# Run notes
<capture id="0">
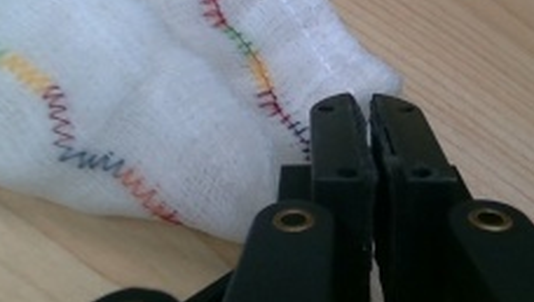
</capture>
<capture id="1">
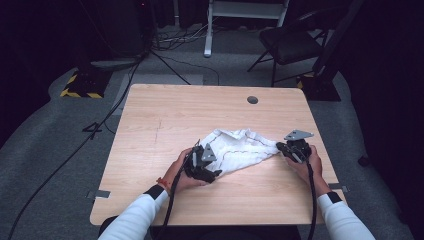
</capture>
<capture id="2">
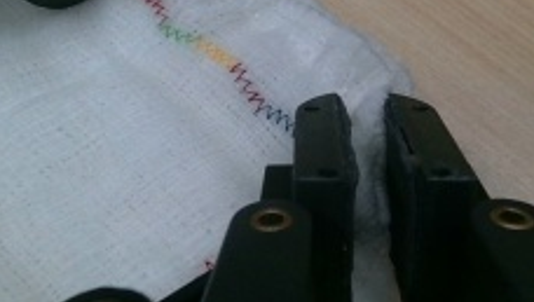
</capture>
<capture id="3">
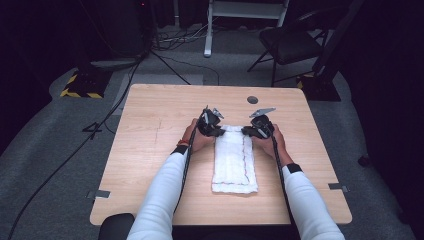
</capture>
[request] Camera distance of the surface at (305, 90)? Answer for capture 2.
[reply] 9.8 centimeters
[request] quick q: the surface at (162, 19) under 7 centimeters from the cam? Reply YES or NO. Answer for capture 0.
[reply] NO
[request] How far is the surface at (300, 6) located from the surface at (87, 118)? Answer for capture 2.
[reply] 5.0 centimeters
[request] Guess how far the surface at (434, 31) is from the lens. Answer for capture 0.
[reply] 14.3 centimeters
